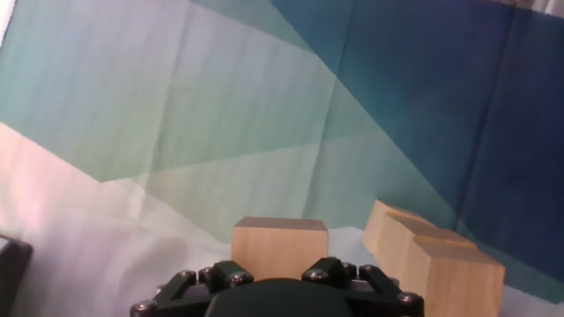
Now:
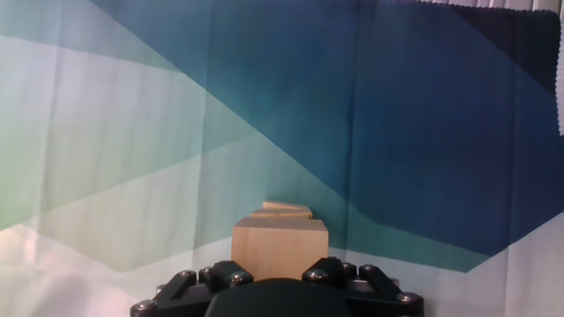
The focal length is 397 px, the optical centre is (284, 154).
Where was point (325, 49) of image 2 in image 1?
[468, 56]
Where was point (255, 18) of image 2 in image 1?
[402, 8]
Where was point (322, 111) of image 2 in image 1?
[451, 120]
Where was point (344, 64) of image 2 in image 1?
[484, 76]
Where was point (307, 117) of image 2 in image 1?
[435, 124]
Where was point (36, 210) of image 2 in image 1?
[146, 168]
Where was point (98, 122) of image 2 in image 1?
[221, 90]
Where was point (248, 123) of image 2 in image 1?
[373, 120]
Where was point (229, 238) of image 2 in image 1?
[333, 230]
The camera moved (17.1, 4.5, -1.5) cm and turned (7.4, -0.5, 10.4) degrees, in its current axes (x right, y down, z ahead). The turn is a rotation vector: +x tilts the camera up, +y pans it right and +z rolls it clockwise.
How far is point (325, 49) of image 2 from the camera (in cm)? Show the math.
Same point in image 1: (468, 56)
Lens distortion: small
Without the rotation = (468, 56) rotated by (-7.4, 0.5, -10.4) degrees = (451, 78)
Shift in x = 451 - 325 = 126 px
Pixels from centre = 451 - 284 = 167 px
Depth = (focal length * move right - pixels from centre * move ahead) / shift = (397 * 17.1 - 167 * (-1.5)) / 126 = (6788.7 - (-250.5)) / 126 = 7039.2 / 126 = 55.9 cm
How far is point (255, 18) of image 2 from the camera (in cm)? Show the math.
Same point in image 1: (402, 8)
Lens distortion: small
Without the rotation = (402, 8) rotated by (-7.4, 0.5, -10.4) degrees = (378, 45)
Shift in x = 378 - 255 = 123 px
Pixels from centre = 378 - 284 = 94 px
Depth = (focal length * move right - pixels from centre * move ahead) / shift = (397 * 17.1 - 94 * (-1.5)) / 123 = (6788.7 - (-141)) / 123 = 6929.7 / 123 = 56.3 cm
